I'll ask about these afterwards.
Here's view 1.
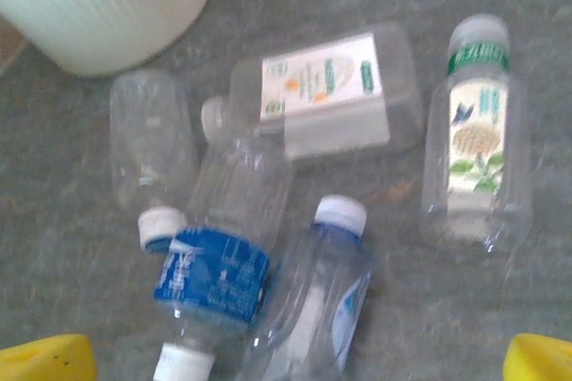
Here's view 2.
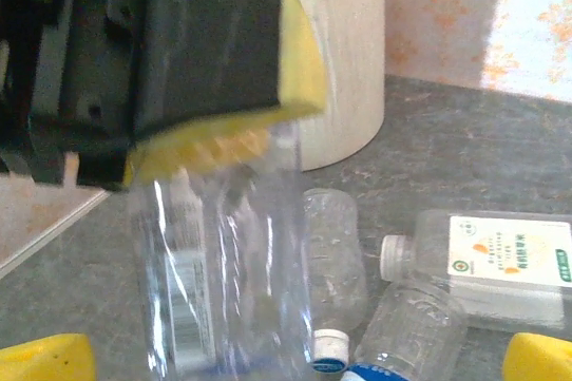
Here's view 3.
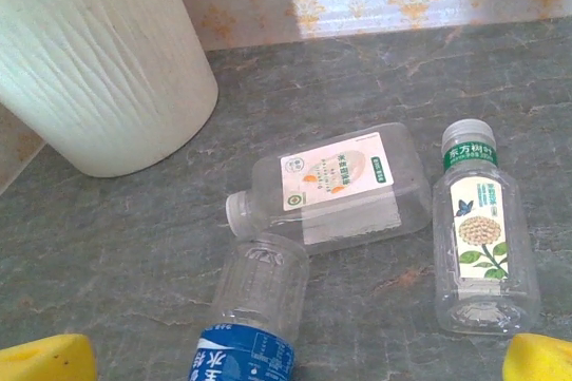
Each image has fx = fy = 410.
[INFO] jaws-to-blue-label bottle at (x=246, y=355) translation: 31 millimetres left, 120 millimetres down, 112 millimetres forward
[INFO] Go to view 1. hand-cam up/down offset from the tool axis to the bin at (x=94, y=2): 70 millimetres up
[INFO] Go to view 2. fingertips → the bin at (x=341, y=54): 371 millimetres
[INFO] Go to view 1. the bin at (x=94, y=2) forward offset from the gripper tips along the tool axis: 361 millimetres
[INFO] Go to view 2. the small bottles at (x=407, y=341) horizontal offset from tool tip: 72 millimetres right
